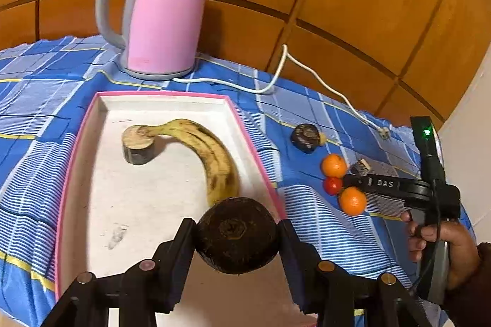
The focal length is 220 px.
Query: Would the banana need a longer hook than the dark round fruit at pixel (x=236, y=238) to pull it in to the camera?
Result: Yes
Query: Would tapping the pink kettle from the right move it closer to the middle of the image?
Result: No
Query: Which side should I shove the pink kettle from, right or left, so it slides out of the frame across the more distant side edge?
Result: Left
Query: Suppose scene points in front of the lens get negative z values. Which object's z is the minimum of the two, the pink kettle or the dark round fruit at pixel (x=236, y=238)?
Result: The pink kettle
